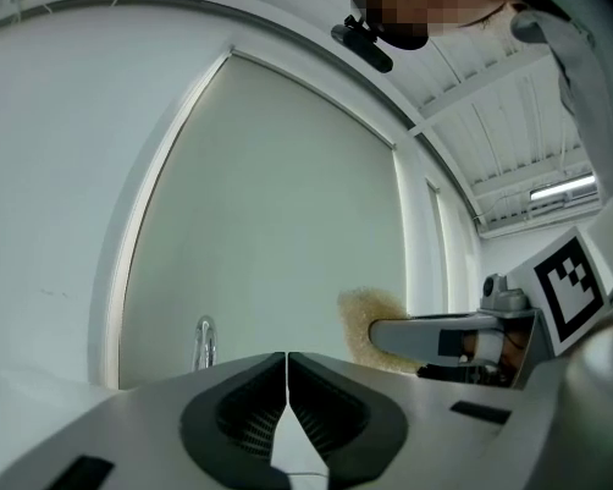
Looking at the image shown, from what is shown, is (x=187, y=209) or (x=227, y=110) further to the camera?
(x=227, y=110)

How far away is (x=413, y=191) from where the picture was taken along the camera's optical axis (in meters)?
1.42

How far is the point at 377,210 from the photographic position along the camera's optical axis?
1182 mm

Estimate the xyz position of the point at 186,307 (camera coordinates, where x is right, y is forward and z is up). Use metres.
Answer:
(-0.360, 0.461, -0.184)

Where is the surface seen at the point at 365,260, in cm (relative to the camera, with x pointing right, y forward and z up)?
(32.2, 98.4, -8.3)

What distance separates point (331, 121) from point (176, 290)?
1346 millimetres

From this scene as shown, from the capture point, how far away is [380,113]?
1.36m

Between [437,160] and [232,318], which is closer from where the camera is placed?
[232,318]

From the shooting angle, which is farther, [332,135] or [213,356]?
[332,135]

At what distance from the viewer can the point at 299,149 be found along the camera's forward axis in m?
0.91

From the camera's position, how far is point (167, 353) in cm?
38.9

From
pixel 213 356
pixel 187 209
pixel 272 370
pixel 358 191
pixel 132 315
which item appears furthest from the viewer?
pixel 358 191

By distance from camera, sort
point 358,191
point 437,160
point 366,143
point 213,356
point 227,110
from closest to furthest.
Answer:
point 213,356
point 227,110
point 358,191
point 366,143
point 437,160

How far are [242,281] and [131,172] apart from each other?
0.47m

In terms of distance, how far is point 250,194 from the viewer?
0.69 metres

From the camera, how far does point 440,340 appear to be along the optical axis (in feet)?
0.35

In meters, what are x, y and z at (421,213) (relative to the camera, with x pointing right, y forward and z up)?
(0.890, 1.325, 0.256)

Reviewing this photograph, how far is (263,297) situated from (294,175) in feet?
1.87

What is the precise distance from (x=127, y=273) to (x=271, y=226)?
20.34 inches

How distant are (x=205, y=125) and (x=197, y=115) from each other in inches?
2.75

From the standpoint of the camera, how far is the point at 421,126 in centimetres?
151.7

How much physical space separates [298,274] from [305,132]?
802 millimetres

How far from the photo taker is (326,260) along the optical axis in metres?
0.82
